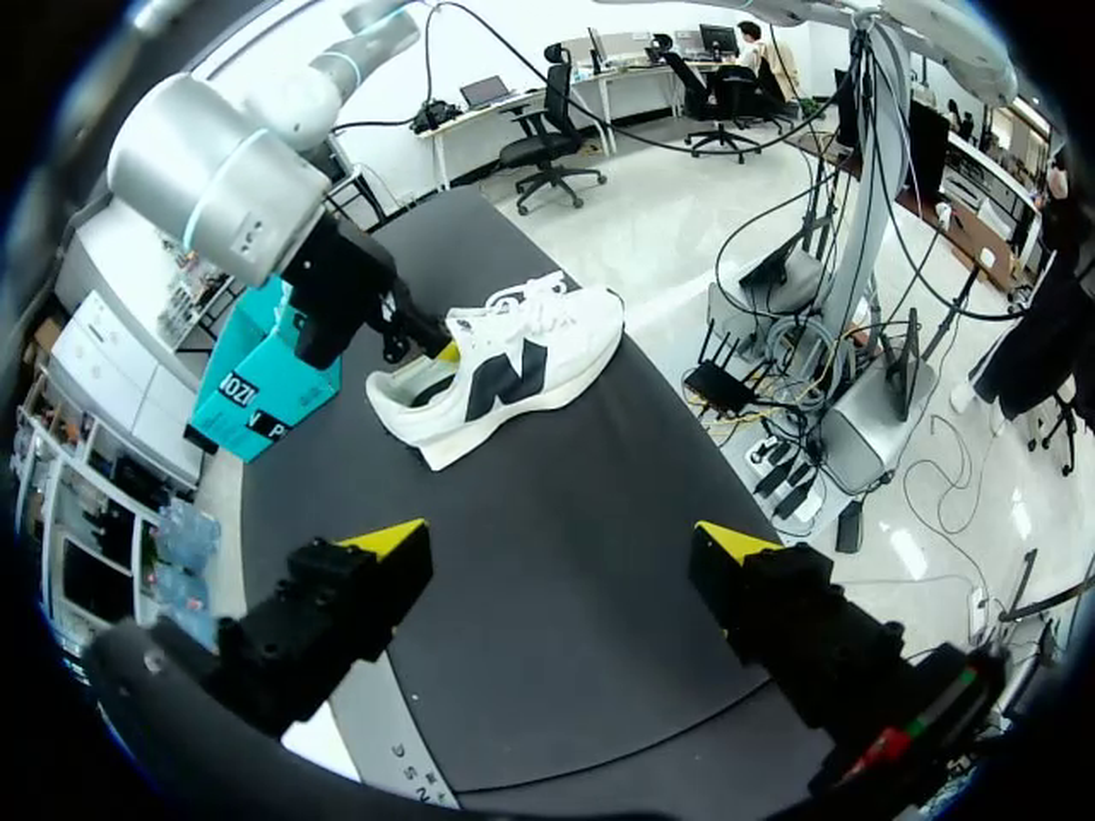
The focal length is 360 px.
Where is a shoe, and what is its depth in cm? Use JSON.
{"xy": [534, 351], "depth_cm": 35.8}
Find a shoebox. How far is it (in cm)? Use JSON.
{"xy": [257, 392], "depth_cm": 42.4}
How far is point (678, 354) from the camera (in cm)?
117.2
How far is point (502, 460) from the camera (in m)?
0.37
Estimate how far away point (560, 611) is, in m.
0.28
